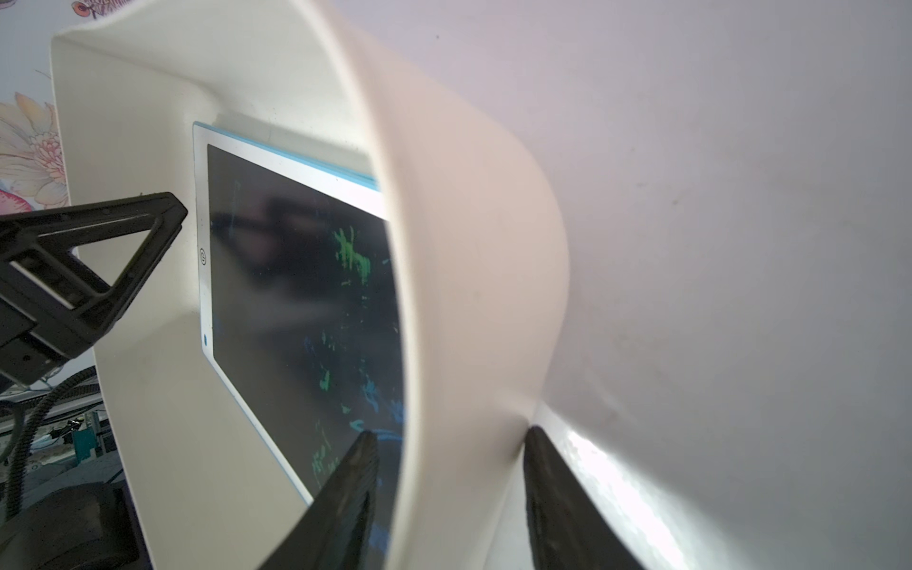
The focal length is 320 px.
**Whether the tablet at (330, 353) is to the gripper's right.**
No.

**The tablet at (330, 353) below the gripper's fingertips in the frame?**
No.

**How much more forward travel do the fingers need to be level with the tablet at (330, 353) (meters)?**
About 0.063 meters.

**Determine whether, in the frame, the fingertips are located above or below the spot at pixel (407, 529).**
Above.

